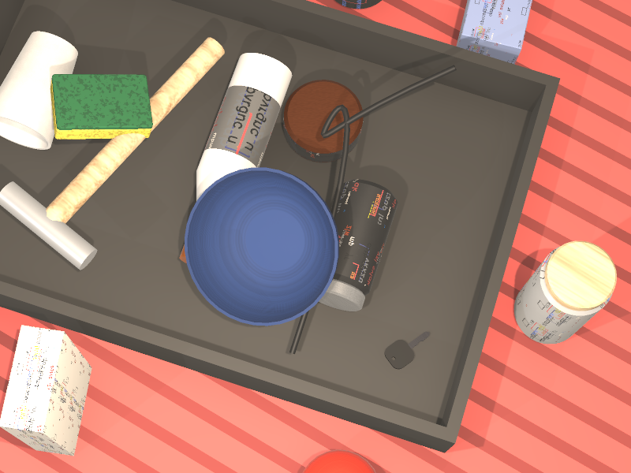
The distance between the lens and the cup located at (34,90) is 1.23 meters.
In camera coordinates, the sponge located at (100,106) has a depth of 1.22 meters.
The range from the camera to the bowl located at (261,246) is 1.22 meters.
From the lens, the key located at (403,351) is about 1.23 meters away.
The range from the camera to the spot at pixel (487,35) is 1.27 meters.
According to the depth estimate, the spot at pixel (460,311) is 1.25 meters from the camera.
